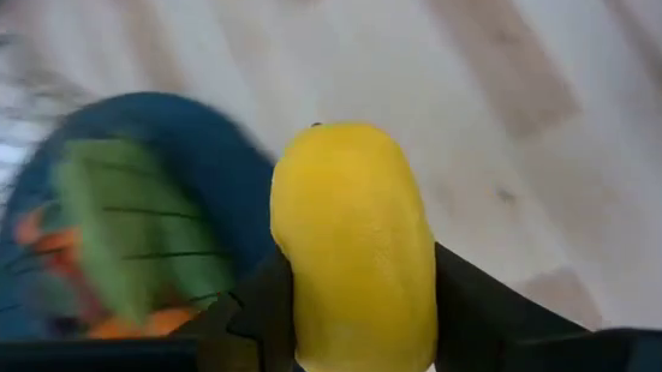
Looking through the camera, the yellow lemon seen at [352, 251] is about 8.3 centimetres away.
The camera is separated from the spot at pixel [331, 321] by 8.4 centimetres.
The spot at pixel [278, 321] is at a depth of 7.7 centimetres.
